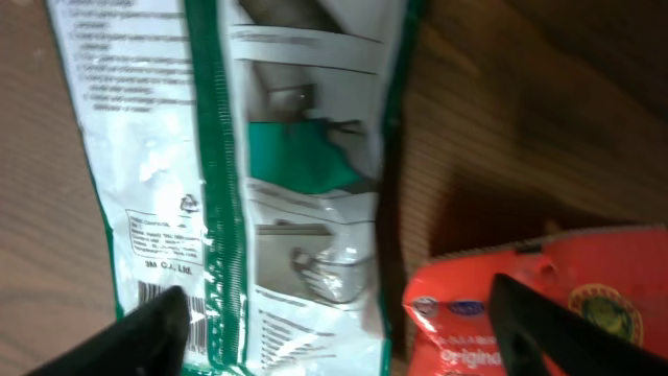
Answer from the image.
From the hand camera's perspective, the packet at (235,172) is offset from the gripper centerline by 27 mm up.
